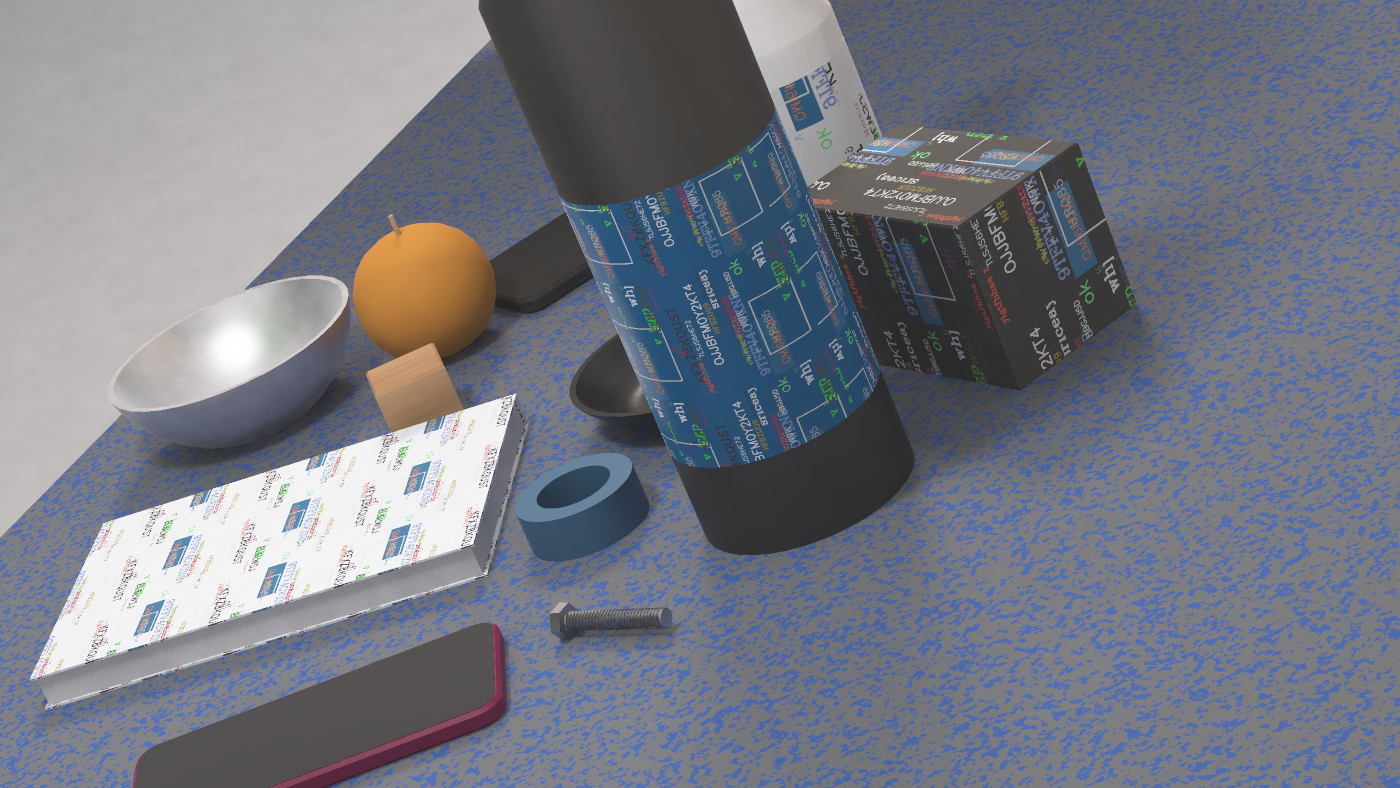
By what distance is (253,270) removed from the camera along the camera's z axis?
416.7 cm

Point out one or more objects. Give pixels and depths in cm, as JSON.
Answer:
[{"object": "box", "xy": [973, 252], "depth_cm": 146.6}]

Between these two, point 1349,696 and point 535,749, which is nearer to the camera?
point 1349,696

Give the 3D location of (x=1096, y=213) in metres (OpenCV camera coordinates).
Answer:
(0.158, -0.072, 1.501)

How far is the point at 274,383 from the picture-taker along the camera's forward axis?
67.20 inches

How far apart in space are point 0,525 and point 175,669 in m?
2.27

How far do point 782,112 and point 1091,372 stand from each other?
21.4 cm

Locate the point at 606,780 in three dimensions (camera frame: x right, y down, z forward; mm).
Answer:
(-33, 137, 1336)

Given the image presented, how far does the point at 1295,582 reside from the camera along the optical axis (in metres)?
1.28

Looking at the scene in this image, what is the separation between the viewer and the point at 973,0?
191.1 centimetres

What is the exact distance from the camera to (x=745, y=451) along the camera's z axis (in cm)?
142.5

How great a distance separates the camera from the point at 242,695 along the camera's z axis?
4.955ft

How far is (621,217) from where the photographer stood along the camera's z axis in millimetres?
1389

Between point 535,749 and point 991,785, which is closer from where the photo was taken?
point 991,785

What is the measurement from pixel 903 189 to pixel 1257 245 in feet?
0.48

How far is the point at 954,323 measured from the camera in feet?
4.92

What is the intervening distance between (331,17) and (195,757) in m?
3.55
